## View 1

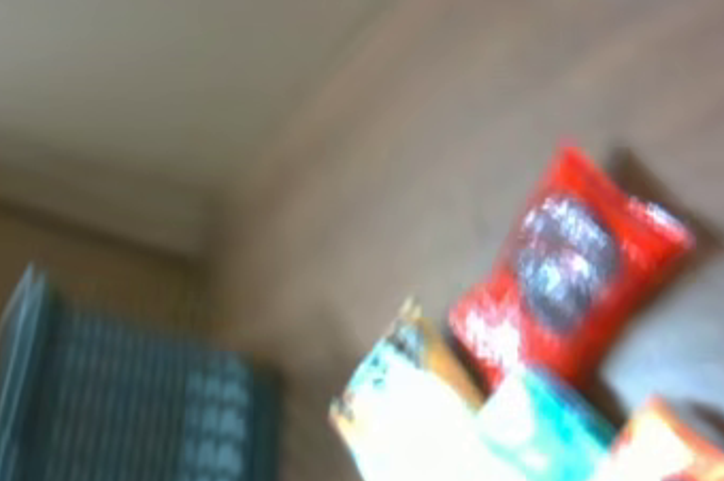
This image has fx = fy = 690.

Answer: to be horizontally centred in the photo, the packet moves left.
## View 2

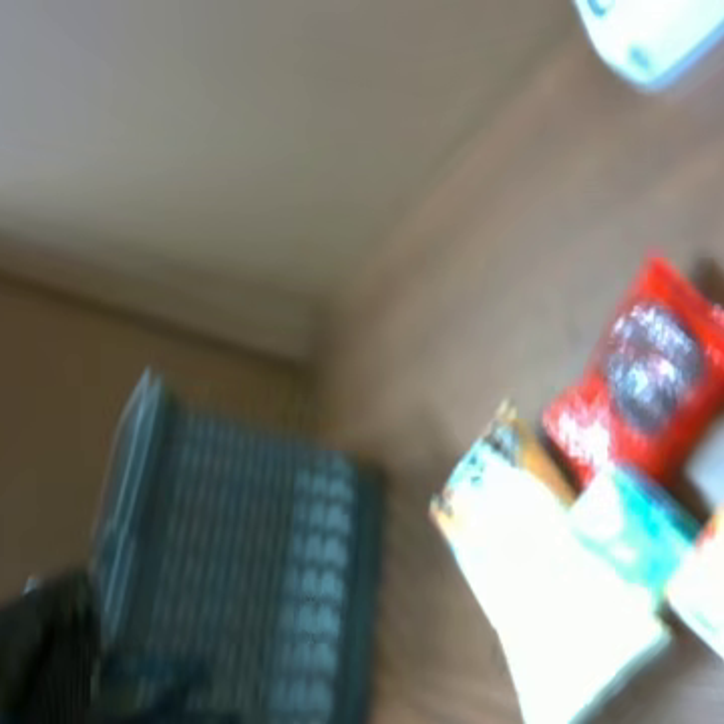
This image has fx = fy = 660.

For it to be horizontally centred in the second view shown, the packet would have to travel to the left.
